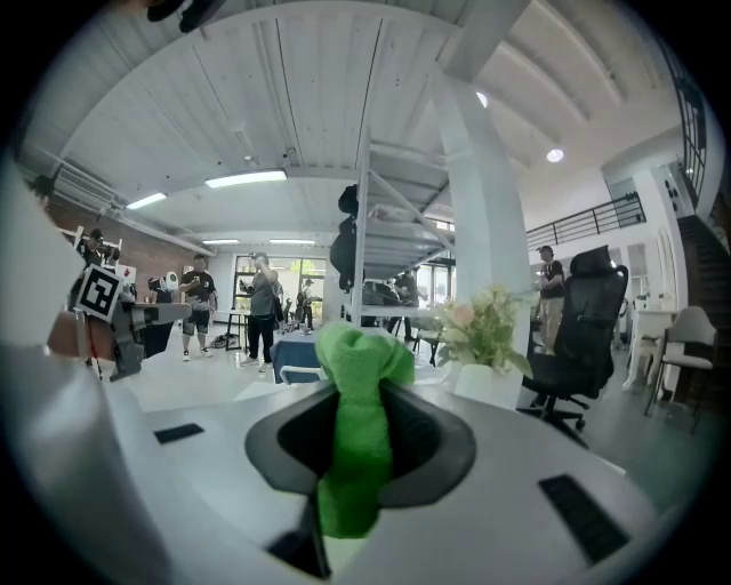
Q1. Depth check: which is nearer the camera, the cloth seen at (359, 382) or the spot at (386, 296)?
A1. The cloth seen at (359, 382).

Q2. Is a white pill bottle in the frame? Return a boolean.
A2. False

